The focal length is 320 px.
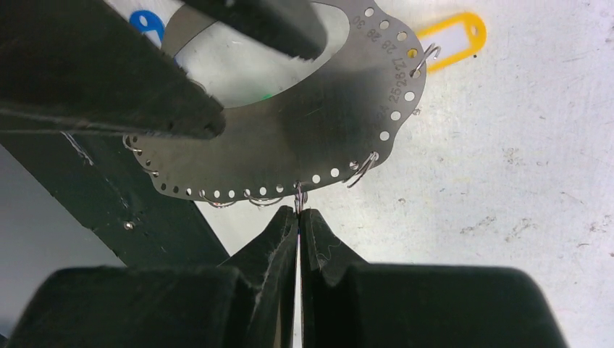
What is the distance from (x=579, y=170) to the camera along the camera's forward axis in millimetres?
215

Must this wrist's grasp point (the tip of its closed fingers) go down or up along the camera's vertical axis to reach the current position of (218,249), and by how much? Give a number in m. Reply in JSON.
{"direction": "down", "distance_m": 0.058}

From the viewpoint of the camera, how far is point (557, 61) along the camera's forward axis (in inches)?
6.90

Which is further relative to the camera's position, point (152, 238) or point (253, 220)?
point (152, 238)

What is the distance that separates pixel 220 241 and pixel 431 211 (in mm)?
198

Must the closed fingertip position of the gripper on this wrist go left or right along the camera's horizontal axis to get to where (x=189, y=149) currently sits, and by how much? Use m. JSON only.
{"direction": "left", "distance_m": 0.060}

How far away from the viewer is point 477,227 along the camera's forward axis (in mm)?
259

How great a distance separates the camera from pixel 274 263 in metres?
0.078

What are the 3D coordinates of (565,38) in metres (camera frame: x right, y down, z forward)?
(0.141, -0.073, 0.168)

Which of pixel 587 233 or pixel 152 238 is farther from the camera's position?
pixel 152 238

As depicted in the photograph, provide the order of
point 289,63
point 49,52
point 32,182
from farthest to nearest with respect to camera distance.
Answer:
1. point 32,182
2. point 289,63
3. point 49,52

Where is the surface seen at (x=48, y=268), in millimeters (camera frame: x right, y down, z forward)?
(-306, 114, 372)

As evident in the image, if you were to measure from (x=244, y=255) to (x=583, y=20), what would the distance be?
20.6 cm

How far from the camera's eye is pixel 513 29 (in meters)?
0.168

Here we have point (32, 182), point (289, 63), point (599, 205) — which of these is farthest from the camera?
point (32, 182)

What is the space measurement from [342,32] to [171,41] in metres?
0.104

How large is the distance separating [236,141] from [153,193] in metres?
0.159

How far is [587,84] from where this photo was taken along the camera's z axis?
18.0 cm

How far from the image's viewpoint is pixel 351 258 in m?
0.083

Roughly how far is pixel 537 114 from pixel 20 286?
1.855 feet

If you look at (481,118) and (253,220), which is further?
(253,220)

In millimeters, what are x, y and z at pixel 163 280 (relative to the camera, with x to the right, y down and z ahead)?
(-15, 11, 33)

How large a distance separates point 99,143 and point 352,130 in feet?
0.712

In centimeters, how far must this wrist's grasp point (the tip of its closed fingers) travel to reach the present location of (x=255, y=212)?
13.7

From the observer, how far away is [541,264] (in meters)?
0.277

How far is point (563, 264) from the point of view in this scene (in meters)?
0.273

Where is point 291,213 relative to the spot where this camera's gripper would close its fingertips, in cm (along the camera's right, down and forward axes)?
(-0.2, -0.2, -2.2)
